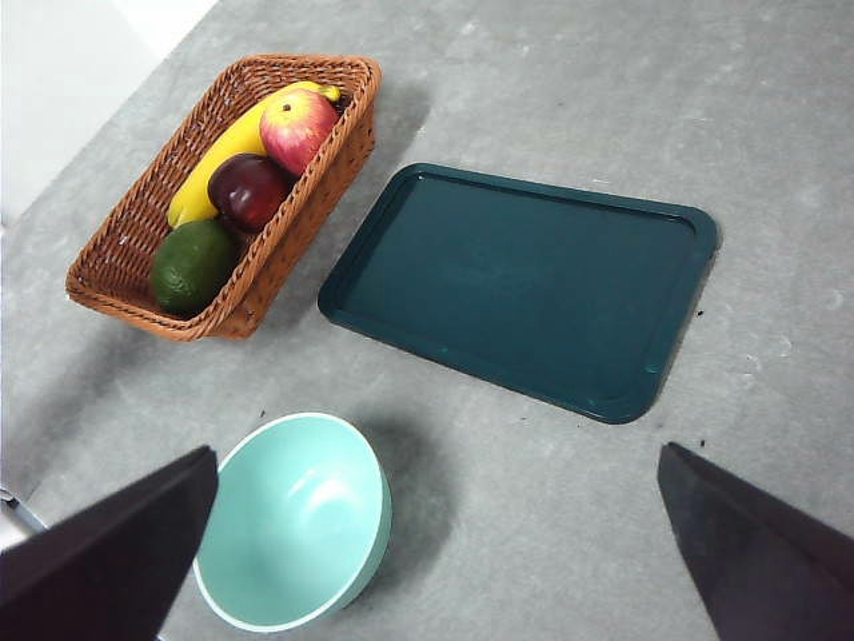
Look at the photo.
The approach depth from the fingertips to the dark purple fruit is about 15.6 inches.
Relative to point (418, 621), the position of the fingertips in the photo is higher.
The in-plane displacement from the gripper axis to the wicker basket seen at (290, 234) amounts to 4.7 inches left and 1.6 inches down.
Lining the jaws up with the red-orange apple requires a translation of 4.5 inches left and 1.5 inches up.
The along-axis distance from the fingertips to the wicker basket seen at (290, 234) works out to 14.7 inches.
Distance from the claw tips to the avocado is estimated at 15.9 inches.
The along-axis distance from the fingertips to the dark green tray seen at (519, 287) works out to 11.9 inches.
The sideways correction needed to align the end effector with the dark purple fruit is 6.1 inches left.
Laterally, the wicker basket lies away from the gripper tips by 4.7 inches left.
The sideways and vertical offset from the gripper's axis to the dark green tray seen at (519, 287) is 2.3 inches right and 2.4 inches down.
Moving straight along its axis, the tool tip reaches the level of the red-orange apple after 16.4 inches.
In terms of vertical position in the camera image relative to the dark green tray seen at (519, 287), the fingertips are further down.
